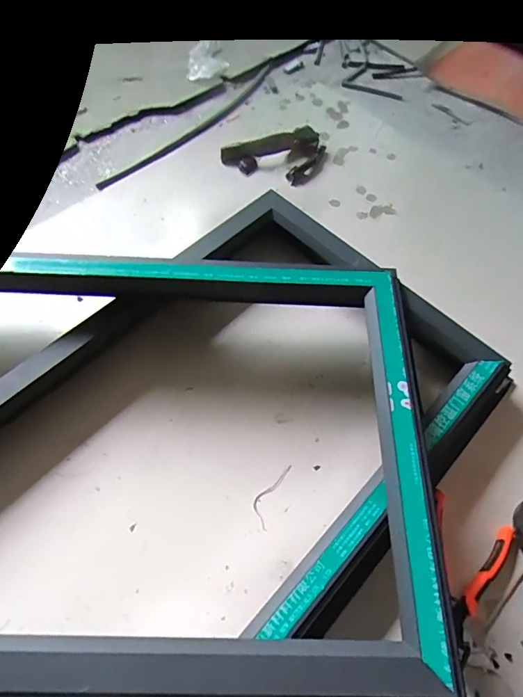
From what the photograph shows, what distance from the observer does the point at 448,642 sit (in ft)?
1.154

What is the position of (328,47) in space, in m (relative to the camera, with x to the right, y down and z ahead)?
(0.156, -0.698, 1.004)

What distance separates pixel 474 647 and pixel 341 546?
0.190 metres

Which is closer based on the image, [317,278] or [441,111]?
[317,278]

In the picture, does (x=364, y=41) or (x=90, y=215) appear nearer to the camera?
(x=90, y=215)

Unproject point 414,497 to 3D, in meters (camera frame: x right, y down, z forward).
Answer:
(0.145, 0.141, 0.410)

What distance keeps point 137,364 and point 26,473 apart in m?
0.185

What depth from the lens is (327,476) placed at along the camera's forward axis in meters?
0.542

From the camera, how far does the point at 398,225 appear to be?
0.789 m

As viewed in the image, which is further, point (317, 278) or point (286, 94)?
point (286, 94)

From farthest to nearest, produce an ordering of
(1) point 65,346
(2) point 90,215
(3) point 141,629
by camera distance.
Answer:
(2) point 90,215 > (1) point 65,346 > (3) point 141,629

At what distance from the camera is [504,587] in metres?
0.499

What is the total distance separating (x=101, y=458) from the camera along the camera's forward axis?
0.538 meters

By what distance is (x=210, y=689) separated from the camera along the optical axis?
1.095ft

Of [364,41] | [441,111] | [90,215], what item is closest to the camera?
[90,215]

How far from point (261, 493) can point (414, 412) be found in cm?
21.3

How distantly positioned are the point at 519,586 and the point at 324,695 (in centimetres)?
30.2

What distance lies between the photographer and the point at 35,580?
474 millimetres

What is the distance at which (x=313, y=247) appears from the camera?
643 millimetres

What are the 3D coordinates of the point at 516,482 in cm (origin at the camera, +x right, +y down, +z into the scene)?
(37.3, 19.6, 63.4)

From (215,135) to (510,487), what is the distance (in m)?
0.774

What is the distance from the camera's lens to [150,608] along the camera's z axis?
0.467 m

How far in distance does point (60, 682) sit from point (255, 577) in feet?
0.704
